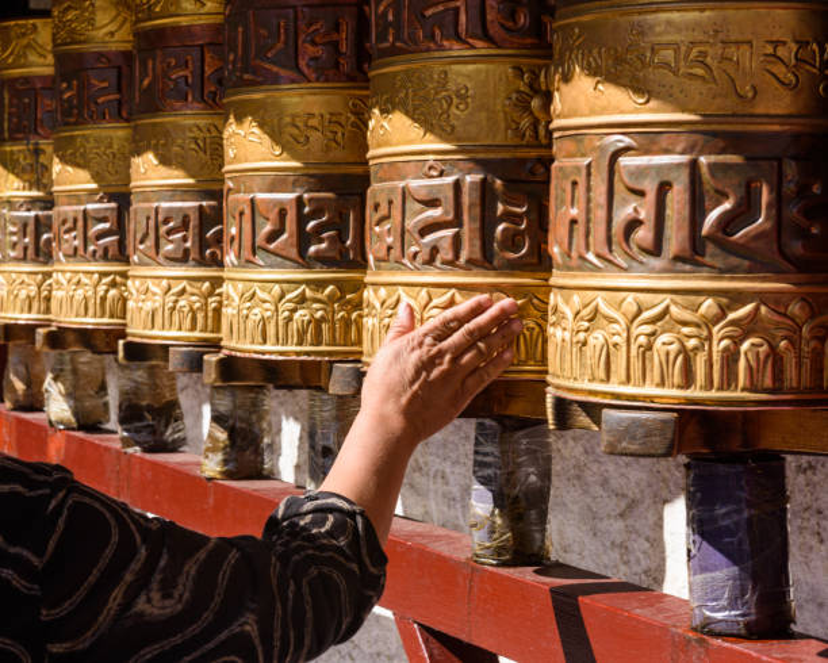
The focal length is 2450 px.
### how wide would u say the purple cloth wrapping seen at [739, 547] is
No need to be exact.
about 0.1 m

